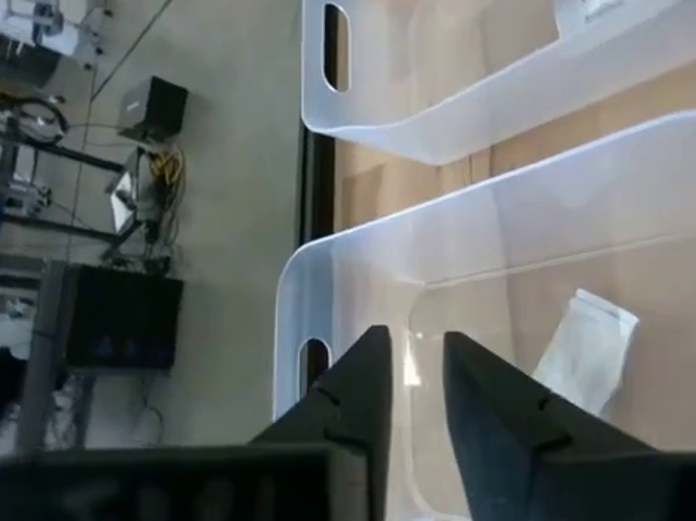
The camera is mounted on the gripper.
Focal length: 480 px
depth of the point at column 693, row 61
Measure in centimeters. about 18.8 cm
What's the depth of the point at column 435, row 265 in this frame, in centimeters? about 26.3 cm
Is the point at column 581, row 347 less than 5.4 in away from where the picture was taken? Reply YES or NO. NO
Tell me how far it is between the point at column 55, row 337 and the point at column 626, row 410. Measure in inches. about 94.6 in
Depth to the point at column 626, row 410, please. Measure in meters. about 0.179 m
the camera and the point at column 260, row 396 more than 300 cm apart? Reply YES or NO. NO
